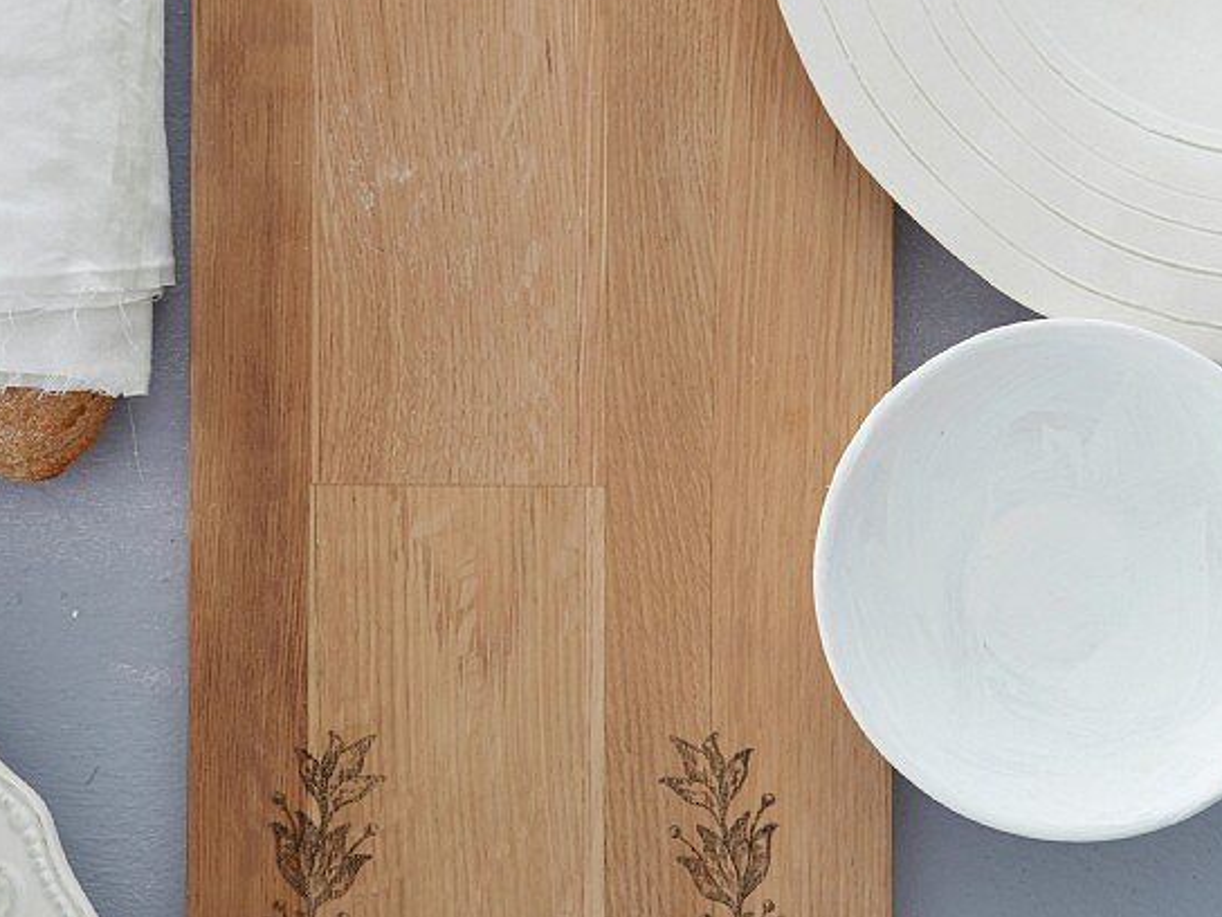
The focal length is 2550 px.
line length the small white bowl @ 1074,578 to the wooden serving board @ 520,646 - 6.3 inches
the wooden serving board depth estimate - 28.8 inches
range pixel 180,401 to pixel 1144,637 - 11.2 inches
the small white bowl z distance from camera - 28.5 inches
depth reading for pixel 1144,637 - 28.4 inches
estimated depth of pixel 147,695 - 29.3 inches
pixel 180,401 z distance from camera - 29.3 inches
